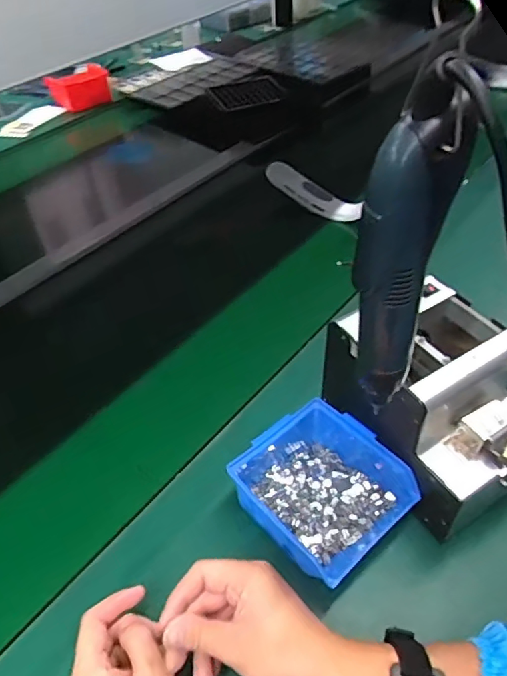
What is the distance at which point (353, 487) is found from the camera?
519mm

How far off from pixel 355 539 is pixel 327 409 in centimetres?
12.4

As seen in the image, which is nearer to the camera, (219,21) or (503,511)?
(503,511)

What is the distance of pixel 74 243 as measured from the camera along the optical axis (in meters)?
0.882

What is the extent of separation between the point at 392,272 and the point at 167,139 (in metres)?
1.230

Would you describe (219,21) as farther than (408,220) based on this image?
Yes

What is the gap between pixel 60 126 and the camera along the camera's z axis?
134.6 centimetres

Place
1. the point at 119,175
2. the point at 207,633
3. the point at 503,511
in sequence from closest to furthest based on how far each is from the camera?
the point at 207,633 < the point at 503,511 < the point at 119,175

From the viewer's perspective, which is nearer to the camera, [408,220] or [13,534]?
[408,220]

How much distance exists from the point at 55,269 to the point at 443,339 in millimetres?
619

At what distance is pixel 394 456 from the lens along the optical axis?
1.572 feet

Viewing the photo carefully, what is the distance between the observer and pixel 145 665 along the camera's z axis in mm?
368

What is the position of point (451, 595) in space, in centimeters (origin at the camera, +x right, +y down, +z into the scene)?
(17.3, 22.4, 45.8)

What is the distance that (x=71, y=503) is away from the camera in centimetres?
73.1

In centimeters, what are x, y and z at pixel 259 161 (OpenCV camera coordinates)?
(1.4, -39.2, 116.7)

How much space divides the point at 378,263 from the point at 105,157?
1372 millimetres

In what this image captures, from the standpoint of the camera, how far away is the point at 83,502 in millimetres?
735

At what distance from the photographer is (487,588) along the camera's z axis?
0.463 meters

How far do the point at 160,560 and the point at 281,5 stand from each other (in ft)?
6.775

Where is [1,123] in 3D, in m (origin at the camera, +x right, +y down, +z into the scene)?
(-0.624, -0.533, 1.304)

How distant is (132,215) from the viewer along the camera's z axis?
901mm

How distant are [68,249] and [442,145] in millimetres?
766

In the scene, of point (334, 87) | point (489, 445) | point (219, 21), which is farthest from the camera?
point (219, 21)
